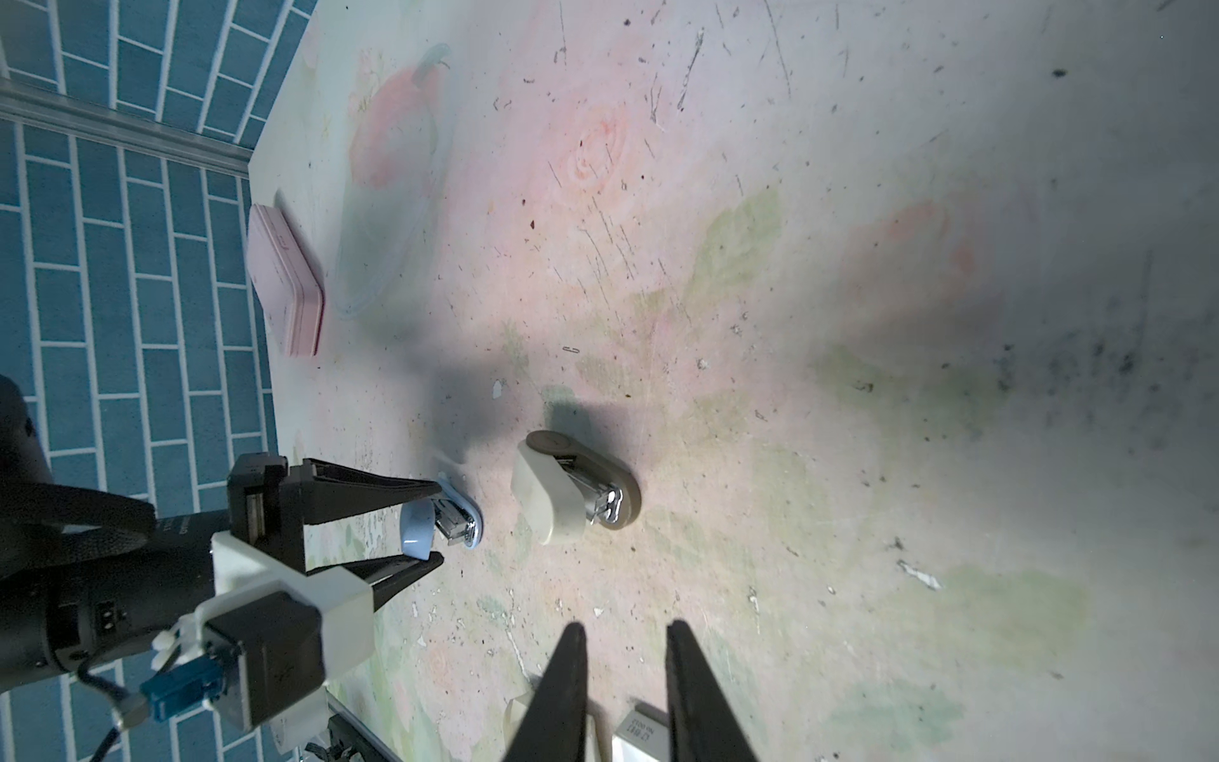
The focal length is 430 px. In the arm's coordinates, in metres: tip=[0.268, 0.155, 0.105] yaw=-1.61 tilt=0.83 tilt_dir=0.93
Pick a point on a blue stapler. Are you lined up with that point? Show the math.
Blue stapler: pixel (456, 522)
Spot straight below the gripper: (777, 532)
Offset right in the image ≈ -0.208 m
Offset up in the image ≈ -0.033 m (measured in the arm's xy plane; from this camera angle, the point appears above the landing spot)
Image right, in the arm's axes = (cos(yaw), sin(yaw)) = (cos(-1.61), sin(-1.61)) = (-0.039, -0.999)
Image up, in the arm's axes = (-sin(yaw), cos(yaw)) = (0.999, -0.039)
Move = offset right * image right + offset up * image up = -0.208 * (-0.039, -0.999) + (-0.033) * (0.999, -0.039) = (-0.025, 0.209) m
Target = tip + move = (0.268, 0.155) + (-0.025, 0.209) = (0.243, 0.364) m
Distance to move = sqrt((-0.025)^2 + 0.209^2) = 0.210 m
Lined up (within 0.02 m)? 0.210 >= 0.02, so no
